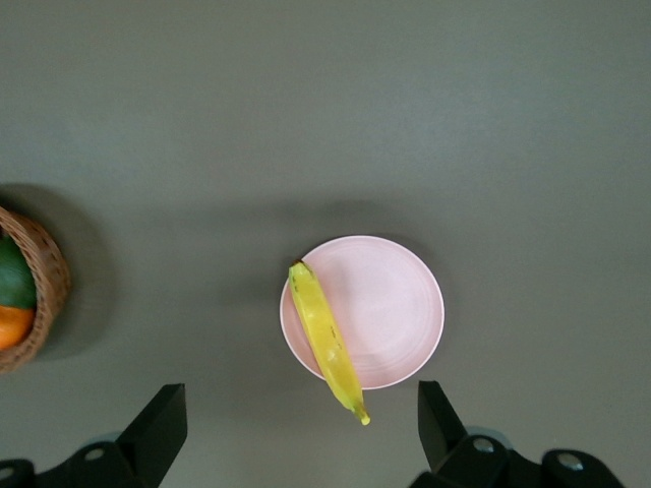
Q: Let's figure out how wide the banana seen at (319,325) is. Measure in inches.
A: 1.5in
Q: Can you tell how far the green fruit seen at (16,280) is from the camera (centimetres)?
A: 46.1cm
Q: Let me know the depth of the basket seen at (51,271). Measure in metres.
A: 0.478m
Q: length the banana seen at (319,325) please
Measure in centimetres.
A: 18.7cm
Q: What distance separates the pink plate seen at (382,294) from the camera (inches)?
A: 19.0in
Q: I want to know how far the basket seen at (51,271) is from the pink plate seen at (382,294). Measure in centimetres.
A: 40.7cm
